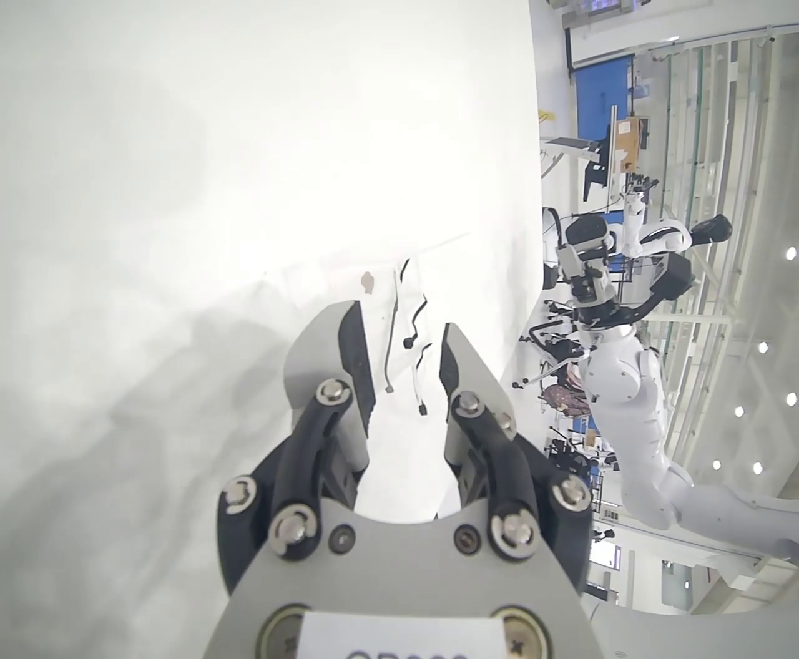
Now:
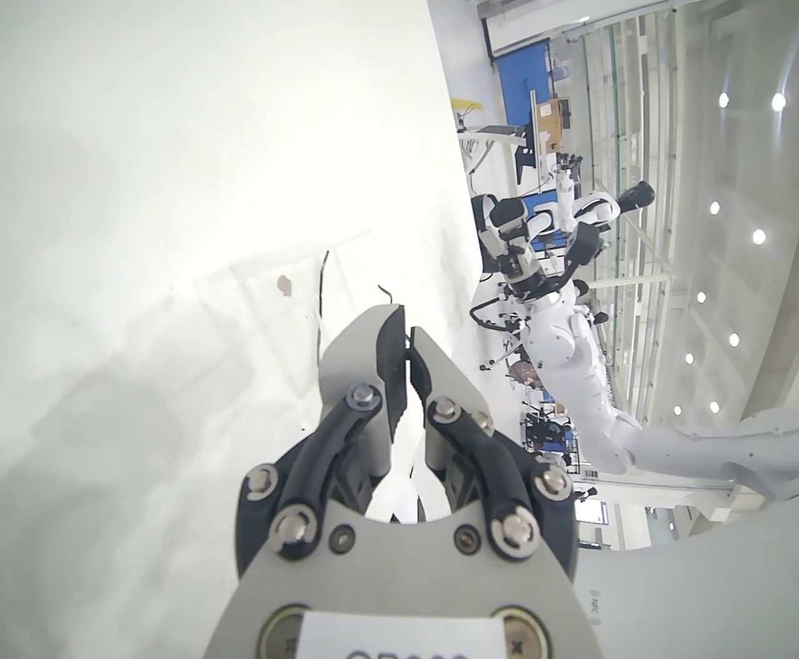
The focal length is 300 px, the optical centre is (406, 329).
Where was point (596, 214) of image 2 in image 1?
[665, 242]
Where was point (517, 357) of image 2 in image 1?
[553, 380]
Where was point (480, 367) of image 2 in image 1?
[513, 384]
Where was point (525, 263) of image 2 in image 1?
[601, 288]
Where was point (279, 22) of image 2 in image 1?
[398, 9]
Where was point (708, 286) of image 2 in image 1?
[772, 336]
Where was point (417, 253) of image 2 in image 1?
[487, 264]
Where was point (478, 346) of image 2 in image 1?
[514, 363]
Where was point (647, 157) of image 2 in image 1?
[724, 189]
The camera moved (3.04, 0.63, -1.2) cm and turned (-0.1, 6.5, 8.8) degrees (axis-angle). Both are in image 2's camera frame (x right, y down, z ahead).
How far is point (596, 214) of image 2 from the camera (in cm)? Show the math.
In image 1: (665, 242)
Lens distortion: too large to triangulate
Estimated depth ≈ 227.3 cm
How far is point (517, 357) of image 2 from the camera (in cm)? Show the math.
In image 1: (553, 380)
Lens distortion: small
With the camera's turn undone = (553, 380) rotated by (0.1, -6.5, -8.8) degrees = (519, 358)
Shift in x = 519 − 517 = 2 px, too small to triangulate
Estimated depth ≈ 339.3 cm
